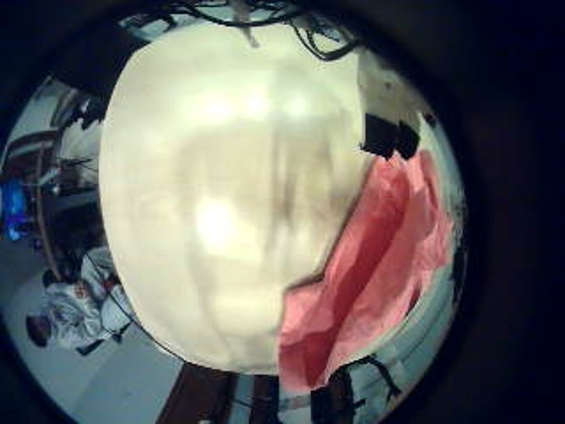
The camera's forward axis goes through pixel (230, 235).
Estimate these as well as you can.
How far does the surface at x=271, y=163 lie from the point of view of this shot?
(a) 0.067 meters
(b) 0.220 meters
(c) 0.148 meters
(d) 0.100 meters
d
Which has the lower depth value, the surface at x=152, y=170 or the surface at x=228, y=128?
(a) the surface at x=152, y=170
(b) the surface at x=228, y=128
b
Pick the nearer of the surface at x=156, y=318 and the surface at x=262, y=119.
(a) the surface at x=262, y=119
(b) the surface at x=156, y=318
a
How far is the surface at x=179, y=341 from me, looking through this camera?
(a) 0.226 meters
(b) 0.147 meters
a
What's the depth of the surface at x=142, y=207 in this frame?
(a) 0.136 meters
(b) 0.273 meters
a
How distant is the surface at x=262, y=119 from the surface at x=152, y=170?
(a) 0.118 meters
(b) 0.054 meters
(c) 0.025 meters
a
